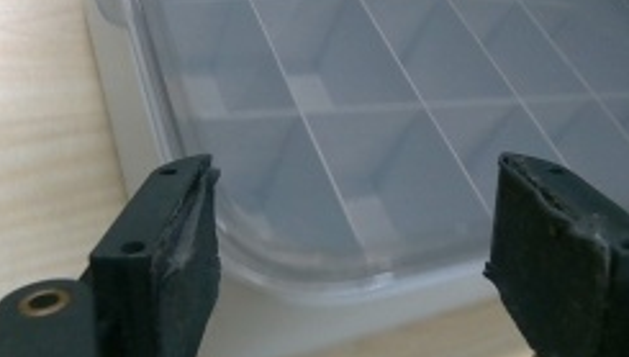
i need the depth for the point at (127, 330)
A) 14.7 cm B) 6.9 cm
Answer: B)
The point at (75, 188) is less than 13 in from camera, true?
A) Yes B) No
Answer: A)
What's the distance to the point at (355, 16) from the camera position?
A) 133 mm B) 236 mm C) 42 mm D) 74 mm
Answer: B)
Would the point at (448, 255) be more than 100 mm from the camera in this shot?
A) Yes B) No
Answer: A)
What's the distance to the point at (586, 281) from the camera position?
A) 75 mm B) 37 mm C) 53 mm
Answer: A)
